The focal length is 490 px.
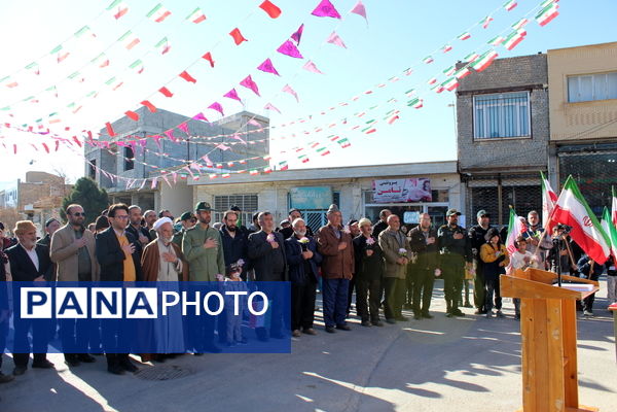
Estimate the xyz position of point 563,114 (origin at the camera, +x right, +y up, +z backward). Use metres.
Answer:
(9.33, 3.34, -17.88)

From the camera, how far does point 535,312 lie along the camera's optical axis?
379cm

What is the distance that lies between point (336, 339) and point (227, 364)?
1.94m

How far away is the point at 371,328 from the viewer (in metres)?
8.12

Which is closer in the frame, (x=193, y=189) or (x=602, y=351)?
(x=602, y=351)

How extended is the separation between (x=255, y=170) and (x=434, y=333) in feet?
21.5

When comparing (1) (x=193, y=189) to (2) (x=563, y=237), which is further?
(1) (x=193, y=189)

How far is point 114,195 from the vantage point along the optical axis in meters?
28.7

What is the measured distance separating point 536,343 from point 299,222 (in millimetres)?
4607

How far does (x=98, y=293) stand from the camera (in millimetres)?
6012

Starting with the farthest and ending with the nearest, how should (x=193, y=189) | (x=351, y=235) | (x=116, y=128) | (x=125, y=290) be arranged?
(x=116, y=128), (x=193, y=189), (x=351, y=235), (x=125, y=290)

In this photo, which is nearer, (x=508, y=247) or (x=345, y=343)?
(x=345, y=343)

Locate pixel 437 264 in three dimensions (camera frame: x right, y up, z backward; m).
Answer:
(2.42, -1.09, -9.14)

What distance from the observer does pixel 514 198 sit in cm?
1845

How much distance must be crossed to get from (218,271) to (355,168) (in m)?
13.6

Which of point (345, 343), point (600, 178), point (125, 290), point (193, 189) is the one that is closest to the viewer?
point (125, 290)

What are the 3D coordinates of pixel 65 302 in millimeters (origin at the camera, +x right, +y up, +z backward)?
(-3075, -1216, -6168)

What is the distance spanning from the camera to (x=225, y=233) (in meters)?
7.63

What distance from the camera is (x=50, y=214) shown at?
33906mm

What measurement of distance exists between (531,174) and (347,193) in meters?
7.11

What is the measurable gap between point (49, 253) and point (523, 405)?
5.66 m

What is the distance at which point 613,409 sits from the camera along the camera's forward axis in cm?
449

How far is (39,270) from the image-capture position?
20.7ft
